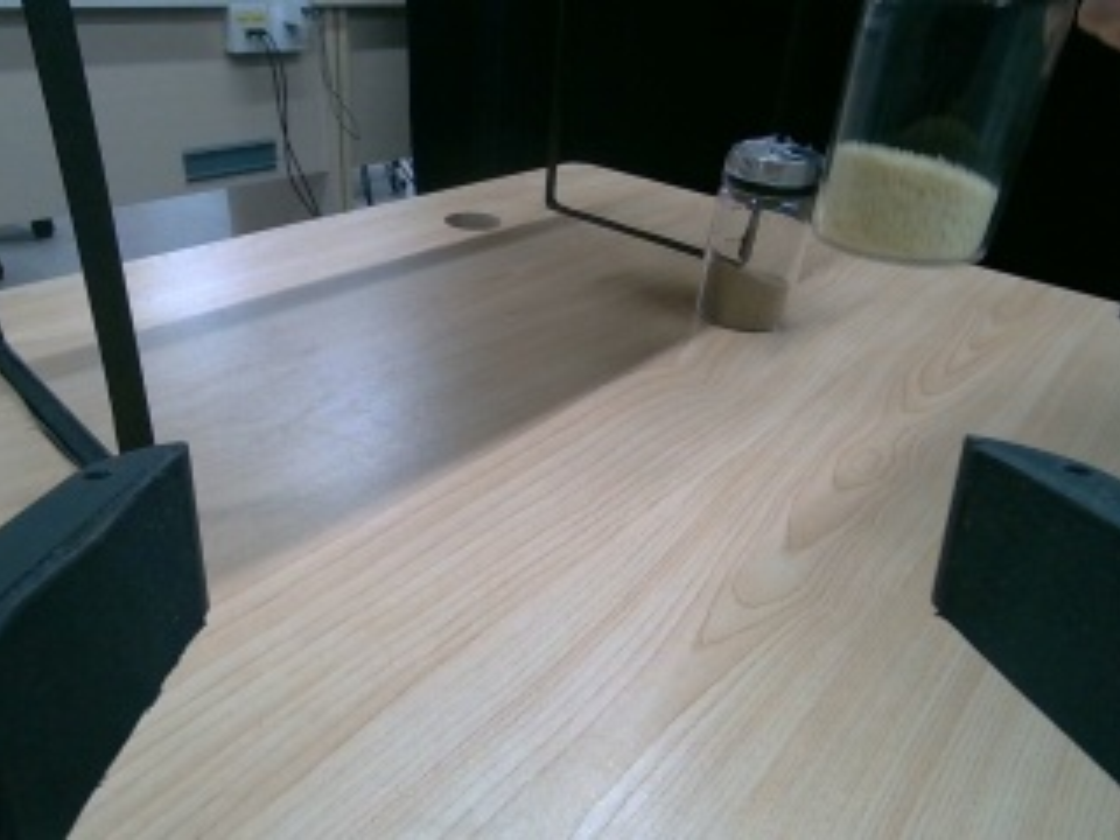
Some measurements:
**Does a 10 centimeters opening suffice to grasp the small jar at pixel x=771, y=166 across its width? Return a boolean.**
True

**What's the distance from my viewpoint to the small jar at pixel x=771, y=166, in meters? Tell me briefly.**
From the viewpoint of this photo, the small jar at pixel x=771, y=166 is 0.46 meters away.

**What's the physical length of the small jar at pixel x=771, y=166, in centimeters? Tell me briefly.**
Physically, the small jar at pixel x=771, y=166 is about 12 centimeters in length.

